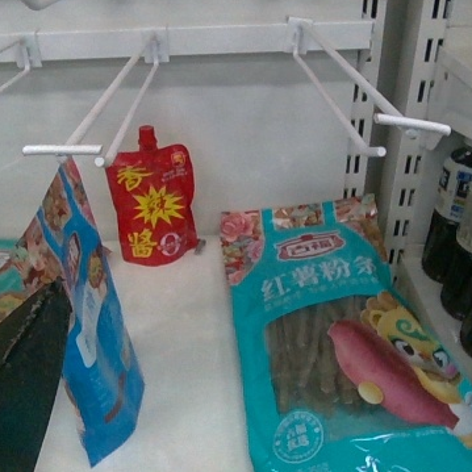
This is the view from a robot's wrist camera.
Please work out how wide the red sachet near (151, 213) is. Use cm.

approx. 9.3 centimeters

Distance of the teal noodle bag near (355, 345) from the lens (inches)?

approx. 18.2 inches

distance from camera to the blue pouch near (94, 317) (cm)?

approx. 40.8 centimeters

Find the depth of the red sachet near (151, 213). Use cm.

approx. 61.4 centimeters

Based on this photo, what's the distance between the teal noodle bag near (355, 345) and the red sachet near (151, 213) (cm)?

approx. 27.4 centimeters

